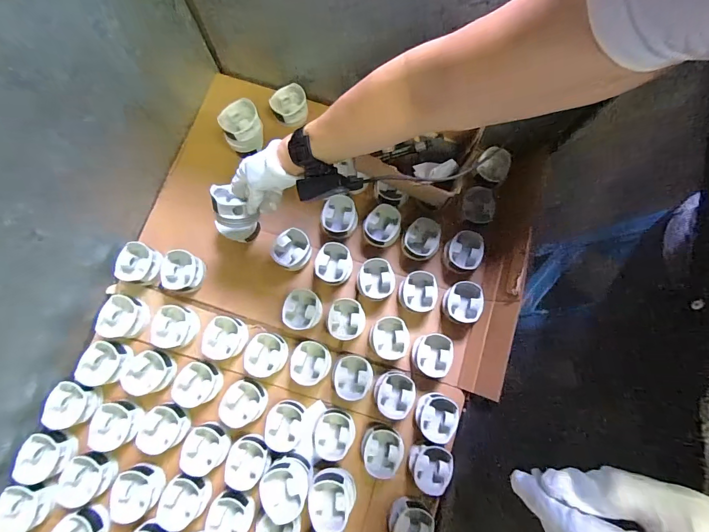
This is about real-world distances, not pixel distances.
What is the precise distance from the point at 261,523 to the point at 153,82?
0.796 m

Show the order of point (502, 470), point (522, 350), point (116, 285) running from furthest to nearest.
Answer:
point (116, 285) > point (522, 350) > point (502, 470)

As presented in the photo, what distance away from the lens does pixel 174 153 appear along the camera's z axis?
2.483ft

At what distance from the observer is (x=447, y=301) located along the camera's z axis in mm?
678

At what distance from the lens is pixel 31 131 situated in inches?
18.73

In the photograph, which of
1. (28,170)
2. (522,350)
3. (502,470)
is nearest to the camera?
(28,170)

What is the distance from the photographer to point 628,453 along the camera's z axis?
502 mm

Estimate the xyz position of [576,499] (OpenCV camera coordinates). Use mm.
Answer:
(143, 150, 229)

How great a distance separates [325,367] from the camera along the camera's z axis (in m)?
0.646

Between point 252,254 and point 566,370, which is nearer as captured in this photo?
point 566,370

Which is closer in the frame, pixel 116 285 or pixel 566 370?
pixel 566 370

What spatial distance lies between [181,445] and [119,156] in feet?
1.723

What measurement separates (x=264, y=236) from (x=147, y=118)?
30.2 cm

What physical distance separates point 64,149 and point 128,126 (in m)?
0.128

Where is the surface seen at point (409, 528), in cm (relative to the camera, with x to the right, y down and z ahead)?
(9.3, 44.3, 60.1)

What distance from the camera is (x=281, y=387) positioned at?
0.678m

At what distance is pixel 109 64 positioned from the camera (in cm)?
54.8

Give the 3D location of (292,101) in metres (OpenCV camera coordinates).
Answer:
(-0.132, -0.350, 0.757)

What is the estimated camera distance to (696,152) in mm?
547

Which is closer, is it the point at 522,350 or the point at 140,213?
the point at 522,350

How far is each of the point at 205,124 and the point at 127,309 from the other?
16.71 inches

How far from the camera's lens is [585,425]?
0.544m

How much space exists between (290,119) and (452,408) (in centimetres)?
65.3
